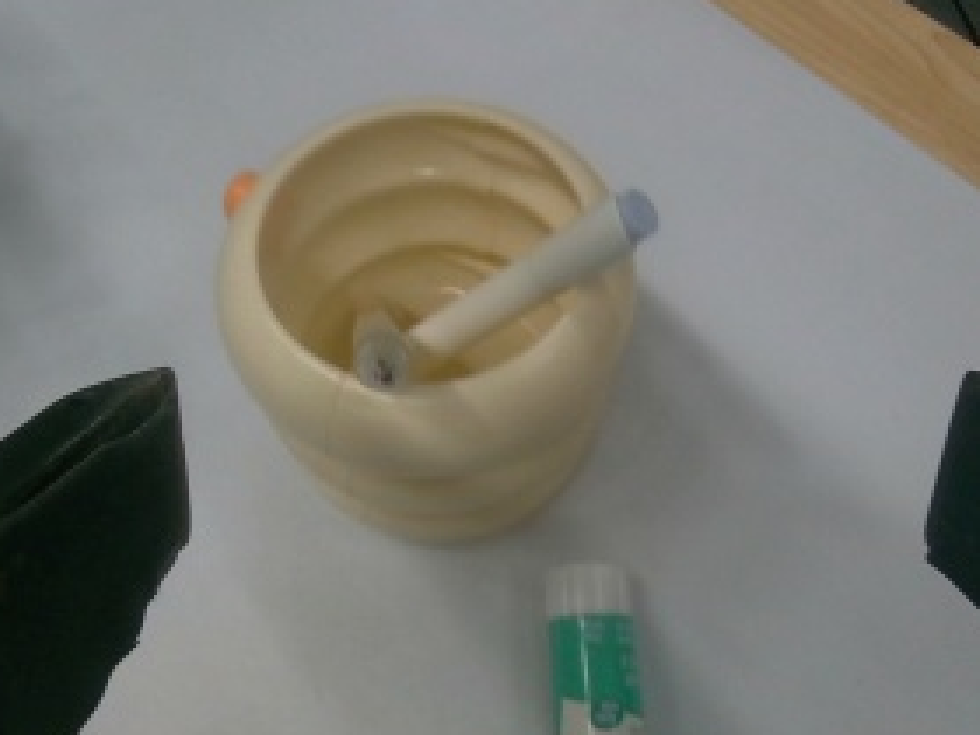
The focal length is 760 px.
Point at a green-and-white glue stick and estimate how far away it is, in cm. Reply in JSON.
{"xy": [589, 614], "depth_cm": 21.0}
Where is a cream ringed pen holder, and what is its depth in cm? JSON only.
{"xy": [432, 187], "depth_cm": 22.2}
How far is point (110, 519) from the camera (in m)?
0.072
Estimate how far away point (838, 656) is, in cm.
22.7
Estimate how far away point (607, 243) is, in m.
0.158
